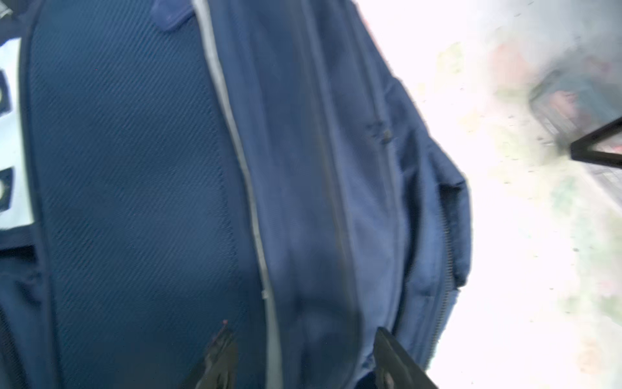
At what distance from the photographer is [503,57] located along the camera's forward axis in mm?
226

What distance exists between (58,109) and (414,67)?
27.8cm

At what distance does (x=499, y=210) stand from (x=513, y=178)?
0.112ft

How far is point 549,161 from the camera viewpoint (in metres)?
0.214

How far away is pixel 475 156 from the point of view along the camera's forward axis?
0.213m

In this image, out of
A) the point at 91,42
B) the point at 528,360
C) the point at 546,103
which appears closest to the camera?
the point at 91,42

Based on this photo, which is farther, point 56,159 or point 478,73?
point 478,73

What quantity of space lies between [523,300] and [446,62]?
22.7 cm

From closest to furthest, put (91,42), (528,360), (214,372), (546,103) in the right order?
(214,372) → (91,42) → (528,360) → (546,103)

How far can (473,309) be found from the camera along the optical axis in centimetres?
19.7

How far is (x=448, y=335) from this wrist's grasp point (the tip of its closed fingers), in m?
0.171

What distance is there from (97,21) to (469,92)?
296 mm

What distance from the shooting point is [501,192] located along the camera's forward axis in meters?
0.210

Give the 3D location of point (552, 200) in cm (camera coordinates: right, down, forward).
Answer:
(24.2, -1.0, 21.0)

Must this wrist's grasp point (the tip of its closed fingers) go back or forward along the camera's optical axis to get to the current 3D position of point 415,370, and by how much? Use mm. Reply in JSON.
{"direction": "back", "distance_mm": 22}

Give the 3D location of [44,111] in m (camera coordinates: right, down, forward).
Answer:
(-0.134, -0.049, 0.113)

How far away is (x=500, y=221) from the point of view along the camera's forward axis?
20.7cm

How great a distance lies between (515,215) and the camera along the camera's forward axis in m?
0.208

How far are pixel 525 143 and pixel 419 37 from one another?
14.6 centimetres

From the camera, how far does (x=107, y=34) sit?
112 millimetres

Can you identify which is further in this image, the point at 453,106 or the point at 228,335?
the point at 453,106

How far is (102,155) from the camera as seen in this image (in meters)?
0.115

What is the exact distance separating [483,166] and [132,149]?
284 millimetres

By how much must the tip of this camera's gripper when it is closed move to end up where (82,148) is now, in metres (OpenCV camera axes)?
(-0.115, -0.082, 0.020)

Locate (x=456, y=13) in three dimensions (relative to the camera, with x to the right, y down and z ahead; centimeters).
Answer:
(16.3, -19.5, 23.1)

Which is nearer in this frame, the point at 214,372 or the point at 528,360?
the point at 214,372

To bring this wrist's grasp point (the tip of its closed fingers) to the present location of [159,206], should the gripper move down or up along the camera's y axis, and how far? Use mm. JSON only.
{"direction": "up", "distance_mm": 53}
